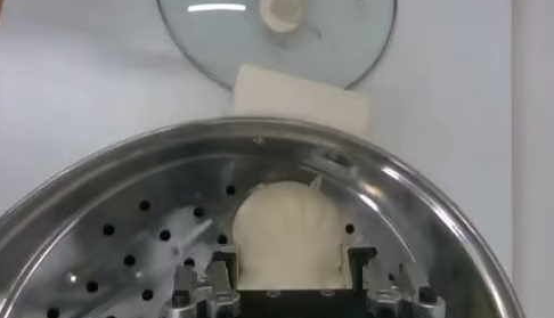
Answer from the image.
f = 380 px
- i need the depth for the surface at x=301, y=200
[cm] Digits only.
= 23.8
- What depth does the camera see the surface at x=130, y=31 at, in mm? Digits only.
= 392
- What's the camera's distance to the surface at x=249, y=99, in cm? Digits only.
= 26.8
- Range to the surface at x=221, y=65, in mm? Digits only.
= 402
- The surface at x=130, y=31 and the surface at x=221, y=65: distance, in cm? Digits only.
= 10.0
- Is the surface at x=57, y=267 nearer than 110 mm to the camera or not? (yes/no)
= No.
